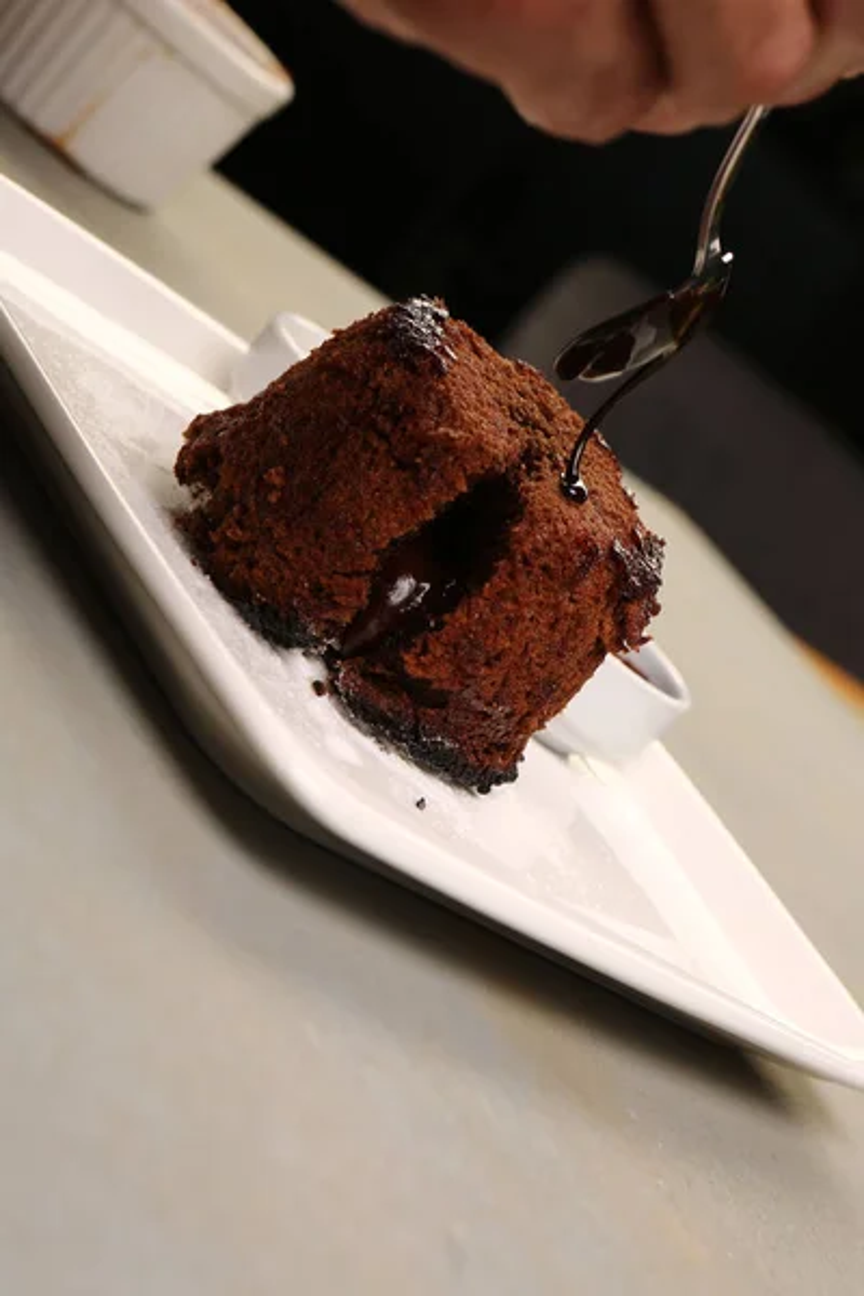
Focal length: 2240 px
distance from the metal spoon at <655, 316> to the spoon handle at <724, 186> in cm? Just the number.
2.5

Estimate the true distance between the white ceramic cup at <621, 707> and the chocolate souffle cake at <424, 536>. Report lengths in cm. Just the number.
8.6

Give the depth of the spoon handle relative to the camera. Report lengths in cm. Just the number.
33.6

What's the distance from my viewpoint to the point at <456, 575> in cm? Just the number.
36.0

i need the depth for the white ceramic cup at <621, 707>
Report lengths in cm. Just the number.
42.8

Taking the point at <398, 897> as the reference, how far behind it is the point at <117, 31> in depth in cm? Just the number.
20.2

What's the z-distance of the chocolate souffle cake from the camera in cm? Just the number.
35.6

